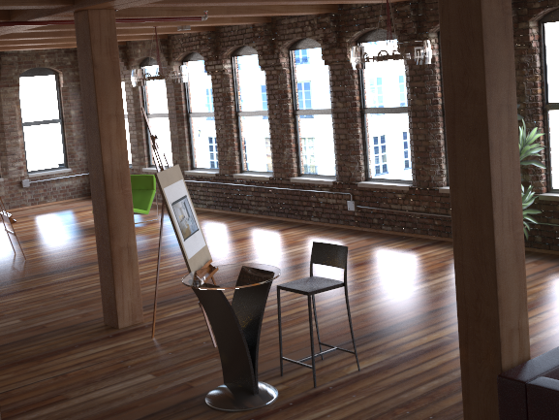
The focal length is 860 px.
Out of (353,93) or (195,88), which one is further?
(195,88)

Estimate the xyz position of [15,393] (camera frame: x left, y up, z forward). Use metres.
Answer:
(2.09, -1.44, 6.85)

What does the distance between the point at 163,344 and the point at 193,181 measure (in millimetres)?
7856

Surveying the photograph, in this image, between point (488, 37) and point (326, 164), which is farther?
point (326, 164)

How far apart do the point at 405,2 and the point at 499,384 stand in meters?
7.00

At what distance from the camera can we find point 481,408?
5127mm

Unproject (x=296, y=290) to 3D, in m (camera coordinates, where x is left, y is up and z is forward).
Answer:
(-0.13, -0.60, 6.52)

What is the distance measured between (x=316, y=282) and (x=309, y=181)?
647cm

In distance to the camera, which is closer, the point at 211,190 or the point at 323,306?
the point at 323,306

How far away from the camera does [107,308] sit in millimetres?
8505

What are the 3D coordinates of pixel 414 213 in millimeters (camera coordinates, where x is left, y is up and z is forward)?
(-1803, -45, 11595)

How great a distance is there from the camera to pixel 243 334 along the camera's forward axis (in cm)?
616

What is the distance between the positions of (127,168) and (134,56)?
27.9ft

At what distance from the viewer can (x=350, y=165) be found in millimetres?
12394

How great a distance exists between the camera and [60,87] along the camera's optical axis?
700 inches

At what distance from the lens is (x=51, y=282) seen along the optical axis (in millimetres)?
10598

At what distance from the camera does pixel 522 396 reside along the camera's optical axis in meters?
4.74

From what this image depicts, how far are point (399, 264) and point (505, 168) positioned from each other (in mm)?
5387

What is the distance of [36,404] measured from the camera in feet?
21.6

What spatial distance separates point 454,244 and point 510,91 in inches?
36.9

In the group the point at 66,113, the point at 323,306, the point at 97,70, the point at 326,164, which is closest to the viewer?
the point at 97,70

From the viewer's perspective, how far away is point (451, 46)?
4.83 m

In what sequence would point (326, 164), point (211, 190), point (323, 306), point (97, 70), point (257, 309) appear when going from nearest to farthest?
1. point (257, 309)
2. point (97, 70)
3. point (323, 306)
4. point (326, 164)
5. point (211, 190)
